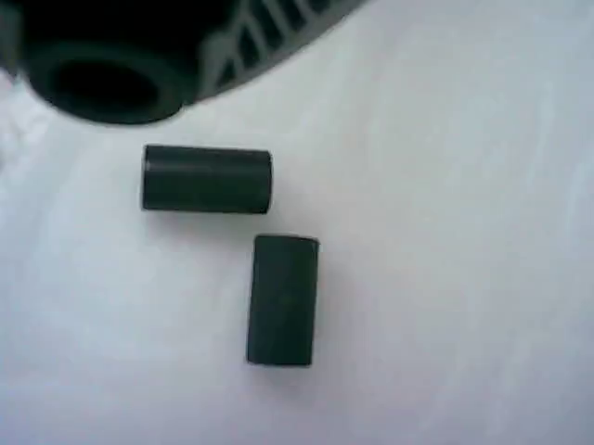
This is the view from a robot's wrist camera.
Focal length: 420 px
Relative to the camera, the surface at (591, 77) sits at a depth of 0.26 meters.
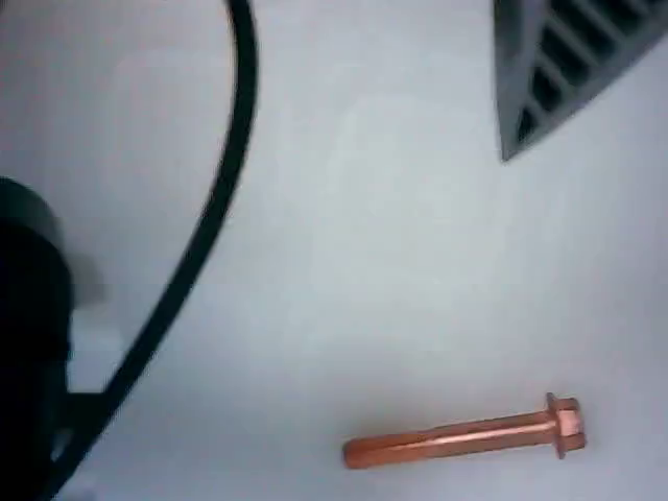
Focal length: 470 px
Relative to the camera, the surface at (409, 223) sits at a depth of 0.30 meters.
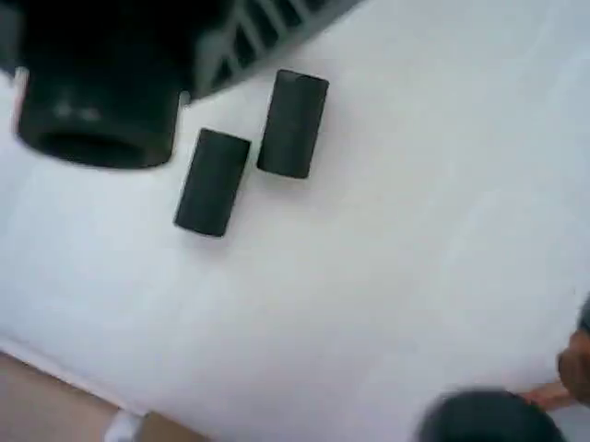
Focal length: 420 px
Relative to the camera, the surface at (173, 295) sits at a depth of 0.31 meters.
